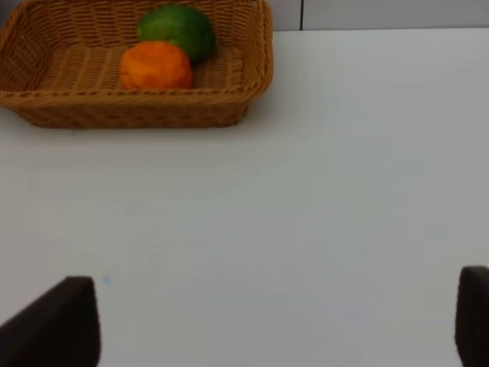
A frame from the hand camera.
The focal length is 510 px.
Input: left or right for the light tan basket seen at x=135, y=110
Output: left
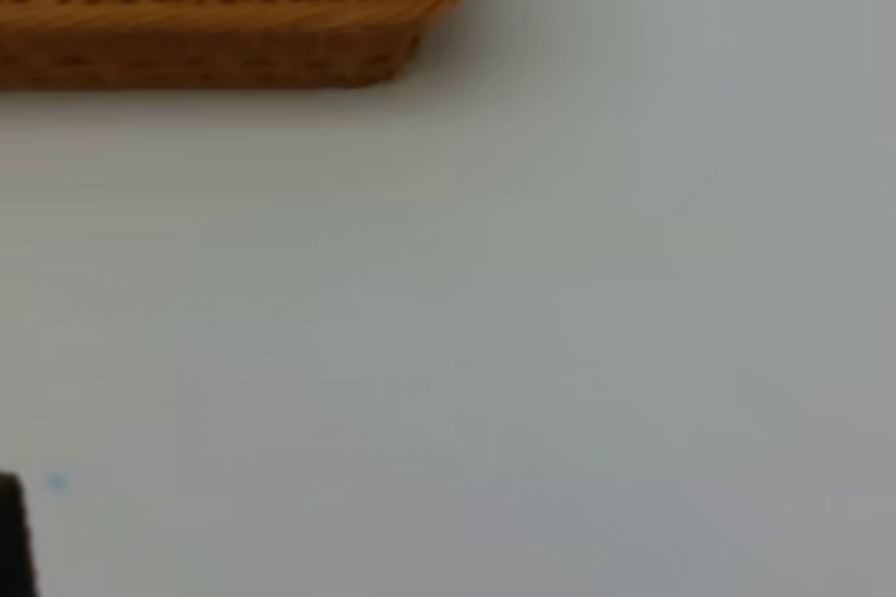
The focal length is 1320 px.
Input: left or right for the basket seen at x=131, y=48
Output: left
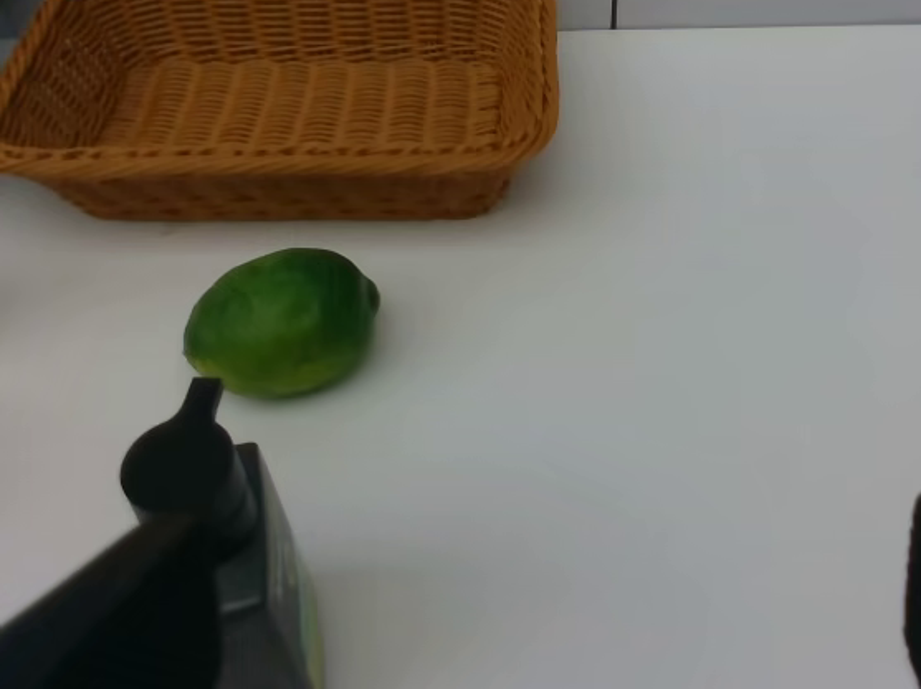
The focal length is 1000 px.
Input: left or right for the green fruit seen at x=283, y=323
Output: left
